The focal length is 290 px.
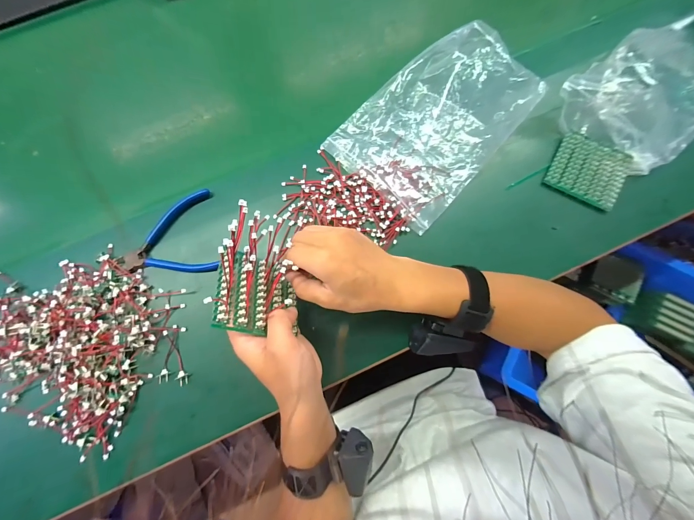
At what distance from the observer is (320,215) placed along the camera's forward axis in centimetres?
37.3

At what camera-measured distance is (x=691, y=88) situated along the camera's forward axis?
392mm

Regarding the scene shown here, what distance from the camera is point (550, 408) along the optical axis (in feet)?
1.09

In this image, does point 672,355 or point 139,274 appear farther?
point 672,355

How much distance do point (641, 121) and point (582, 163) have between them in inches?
3.79

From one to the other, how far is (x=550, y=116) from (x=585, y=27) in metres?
0.18

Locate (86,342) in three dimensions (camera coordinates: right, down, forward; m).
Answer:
(-0.300, 0.095, 0.338)

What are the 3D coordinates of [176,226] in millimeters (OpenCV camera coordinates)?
(-222, -44, 381)

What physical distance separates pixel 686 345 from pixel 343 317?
84.7 cm

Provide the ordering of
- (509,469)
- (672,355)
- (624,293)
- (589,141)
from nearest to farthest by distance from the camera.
1. (509,469)
2. (589,141)
3. (624,293)
4. (672,355)

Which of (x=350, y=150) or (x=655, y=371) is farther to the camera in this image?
(x=350, y=150)

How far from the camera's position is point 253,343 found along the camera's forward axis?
0.26m

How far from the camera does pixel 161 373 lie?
0.34 metres

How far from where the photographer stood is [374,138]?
1.273ft

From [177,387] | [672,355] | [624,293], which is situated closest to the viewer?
[177,387]

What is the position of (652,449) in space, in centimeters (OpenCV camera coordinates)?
(22.1, 13.7, 21.2)

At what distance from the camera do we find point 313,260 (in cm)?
25.6

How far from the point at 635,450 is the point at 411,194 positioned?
302mm

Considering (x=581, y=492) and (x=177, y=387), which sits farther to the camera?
(x=177, y=387)

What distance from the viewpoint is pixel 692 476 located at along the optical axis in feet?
0.64

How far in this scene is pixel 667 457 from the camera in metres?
0.21

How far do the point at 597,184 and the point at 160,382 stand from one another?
590mm

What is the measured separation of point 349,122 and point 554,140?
0.28m
